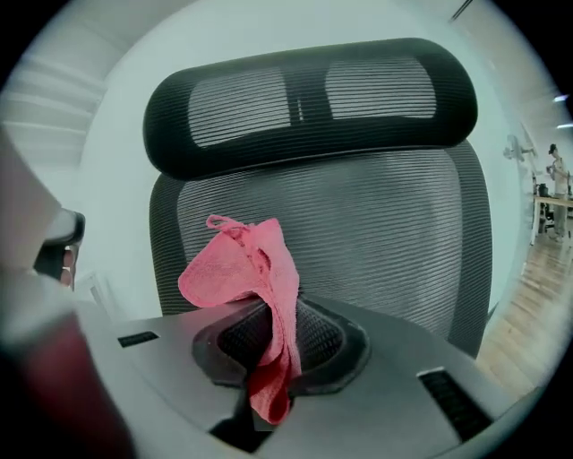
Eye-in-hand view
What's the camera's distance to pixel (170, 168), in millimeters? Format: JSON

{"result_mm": 118}

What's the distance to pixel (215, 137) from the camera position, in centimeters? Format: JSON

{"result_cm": 11.4}

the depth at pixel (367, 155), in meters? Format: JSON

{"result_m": 0.130}

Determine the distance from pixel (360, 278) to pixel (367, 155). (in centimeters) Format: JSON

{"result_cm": 13.7}

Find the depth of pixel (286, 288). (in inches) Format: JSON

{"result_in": 3.6}

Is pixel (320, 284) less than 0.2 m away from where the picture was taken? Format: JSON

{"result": true}

